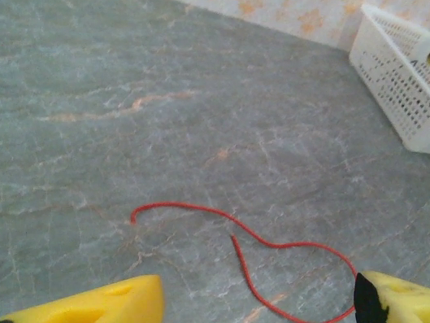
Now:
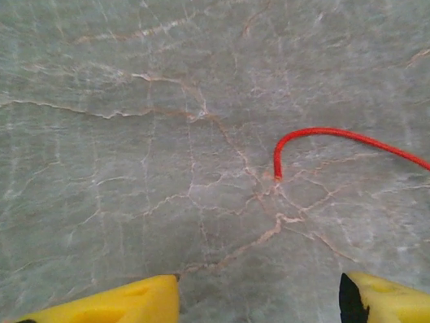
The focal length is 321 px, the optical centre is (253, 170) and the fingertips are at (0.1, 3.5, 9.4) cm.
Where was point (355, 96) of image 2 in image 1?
[176, 184]
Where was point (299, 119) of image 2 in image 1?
[145, 200]
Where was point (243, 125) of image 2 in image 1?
[111, 207]
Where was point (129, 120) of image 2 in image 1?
[33, 214]
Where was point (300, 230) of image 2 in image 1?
[154, 259]
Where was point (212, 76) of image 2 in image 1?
[88, 183]
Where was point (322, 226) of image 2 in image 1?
[167, 255]
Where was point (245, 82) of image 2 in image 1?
[109, 184]
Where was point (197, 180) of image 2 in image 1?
[84, 241]
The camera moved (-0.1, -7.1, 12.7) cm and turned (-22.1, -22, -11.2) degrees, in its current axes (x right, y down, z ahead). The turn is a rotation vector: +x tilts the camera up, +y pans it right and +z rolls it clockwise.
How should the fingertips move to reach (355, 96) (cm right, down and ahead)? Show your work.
In image 1: (176, 184)
Lens distortion: small
Without the rotation = (176, 184) rotated by (22.1, 22, 11.2) degrees = (313, 52)
Parallax in y = 52 − 96 = -44 px
Pixels from centre = 52 − 170 = -118 px
Depth = (focal length × move down − pixels from centre × move ahead) ÷ parallax = (321 × (-7.1) − (-118) × 12.7) ÷ (-44) = (-2279.1 − (-1498.6)) ÷ (-44) = -780.5 ÷ (-44) = 17.7 cm
Right of the camera = (x − centre x) × depth ÷ focal length = (355 − 253) × 17.7 ÷ 321 = 5.6 cm
Down from the camera = (y − centre y) × depth ÷ focal length = (96 − 170) × 17.7 ÷ 321 = -4.1 cm
Offset = (right, down, depth) − fingertips = (5.6, -4.1, 17.7) − (0.1, 3.5, 9.4) = (5.5, -7.6, 8.3) cm
If I closed now, would that point be between the fingertips? no
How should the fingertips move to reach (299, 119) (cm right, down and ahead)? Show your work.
In image 1: (145, 200)
Lens distortion: small
Without the rotation = (145, 200) rotated by (22.1, 22, 11.2) degrees = (280, 65)
Parallax in y = 65 − 119 = -54 px
Pixels from centre = 65 − 170 = -105 px
Depth = (focal length × move down − pixels from centre × move ahead) ÷ parallax = (321 × (-7.1) − (-105) × 12.7) ÷ (-54) = (-2279.1 − (-1333.5)) ÷ (-54) = -945.6 ÷ (-54) = 17.5 cm
Right of the camera = (x − centre x) × depth ÷ focal length = (299 − 253) × 17.5 ÷ 321 = 2.5 cm
Down from the camera = (y − centre y) × depth ÷ focal length = (119 − 170) × 17.5 ÷ 321 = -2.8 cm
Offset = (right, down, depth) − fingertips = (2.5, -2.8, 17.5) − (0.1, 3.5, 9.4) = (2.4, -6.3, 8.1) cm
If I closed now, would that point be between the fingertips? no
